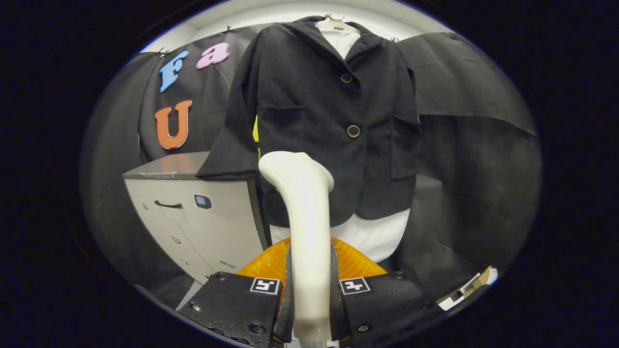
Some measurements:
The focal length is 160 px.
Question: Say whether the point at (x=309, y=152) is located less than 18 cm from the camera that shot this.
Options: Yes | No
Answer: No

Question: is the white shirt near (x=372, y=234) further away than 15 cm from cam
Options: No | Yes
Answer: Yes

Question: I want to know how far the black buttoned jacket near (x=329, y=121) is from the camera.
Options: 16.2 cm | 27.3 cm
Answer: 27.3 cm

Question: Depth-wise, which is further back, the point at (x=369, y=85) or the grey cabinet near (x=193, y=212)?
Options: the point at (x=369, y=85) | the grey cabinet near (x=193, y=212)
Answer: the grey cabinet near (x=193, y=212)

Question: Taking the point at (x=311, y=271) as the closer one, how much farther is the point at (x=335, y=217)?
Options: 9.6 cm | 19.4 cm
Answer: 19.4 cm

Question: What is the Euclidean distance between the black buttoned jacket near (x=329, y=121) and the white shirt near (x=372, y=234)?
Options: 57.7 cm | 15.6 cm | 30.0 cm
Answer: 30.0 cm

Question: distance from camera to the point at (x=366, y=133)?
Options: 7.2 cm | 14.3 cm | 3.6 cm | 28.7 cm
Answer: 28.7 cm

